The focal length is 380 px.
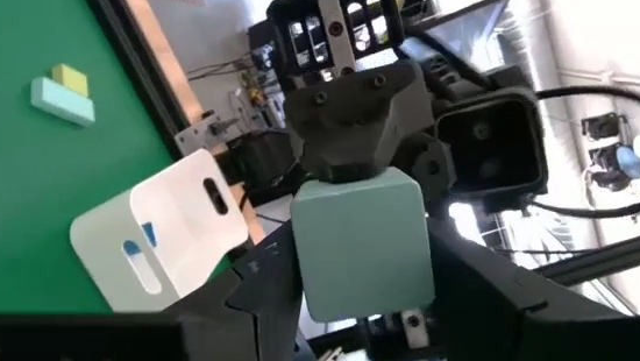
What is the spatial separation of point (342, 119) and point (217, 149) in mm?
542

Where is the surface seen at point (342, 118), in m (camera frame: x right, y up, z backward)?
(0.009, 0.026, -0.156)

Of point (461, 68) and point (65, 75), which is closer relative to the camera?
point (461, 68)

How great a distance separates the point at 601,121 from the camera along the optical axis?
2979 millimetres

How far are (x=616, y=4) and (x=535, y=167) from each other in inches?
133.50

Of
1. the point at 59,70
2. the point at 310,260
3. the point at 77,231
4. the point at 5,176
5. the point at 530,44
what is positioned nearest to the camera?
the point at 310,260

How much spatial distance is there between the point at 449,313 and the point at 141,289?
34.8 cm

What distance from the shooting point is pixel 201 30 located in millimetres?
3010

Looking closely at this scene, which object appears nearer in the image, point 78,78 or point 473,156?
point 473,156

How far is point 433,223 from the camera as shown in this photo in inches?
3.87

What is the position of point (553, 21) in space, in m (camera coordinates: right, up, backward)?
(2.044, 1.392, -3.238)

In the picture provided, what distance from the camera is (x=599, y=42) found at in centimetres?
286.3

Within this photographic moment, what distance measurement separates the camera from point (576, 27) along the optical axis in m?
3.016

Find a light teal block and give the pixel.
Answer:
[360,246]

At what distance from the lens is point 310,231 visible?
90 millimetres

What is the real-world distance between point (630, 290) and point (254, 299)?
4.480 metres

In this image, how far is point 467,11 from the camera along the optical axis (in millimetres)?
902

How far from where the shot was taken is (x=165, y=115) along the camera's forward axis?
1.858 ft
